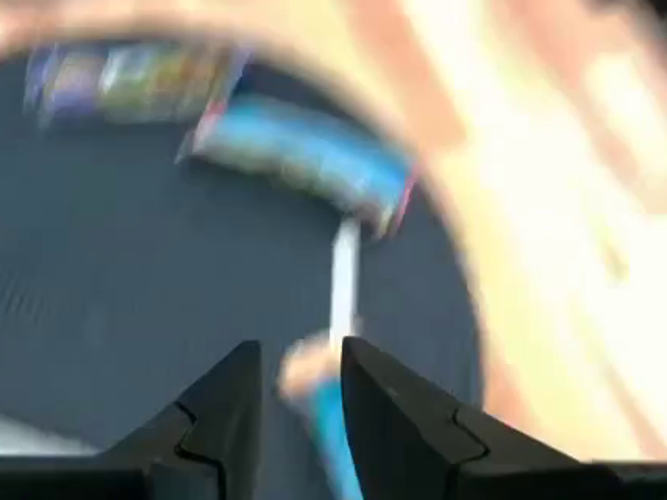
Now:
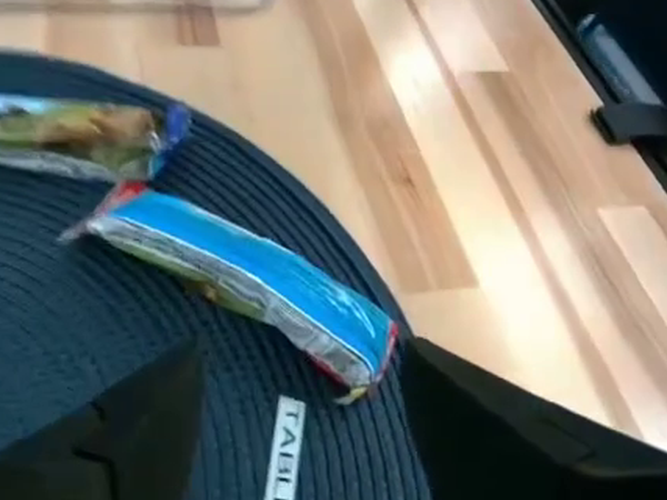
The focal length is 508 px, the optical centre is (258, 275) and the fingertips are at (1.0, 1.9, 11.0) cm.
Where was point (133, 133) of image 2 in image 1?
[209, 73]
